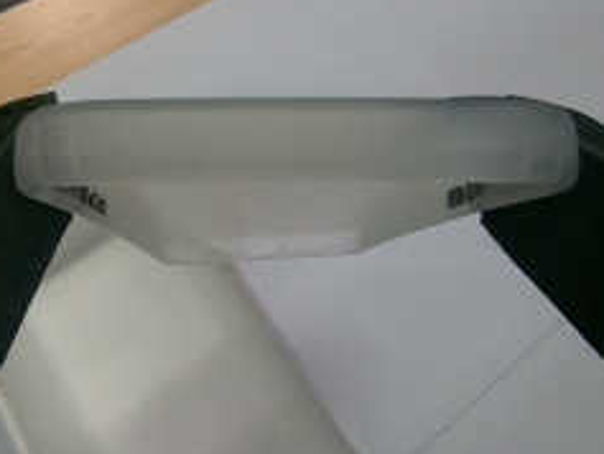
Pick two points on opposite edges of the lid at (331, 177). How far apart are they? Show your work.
Physical span ≈ 8.5 cm
Opposite edges: (16, 183), (577, 174)
Span in the image = sqrt((577 - 16)^2 + (183 - 174)^2) = 561 px
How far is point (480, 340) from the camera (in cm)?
29.0
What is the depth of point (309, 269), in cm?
30.6
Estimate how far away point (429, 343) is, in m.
0.288
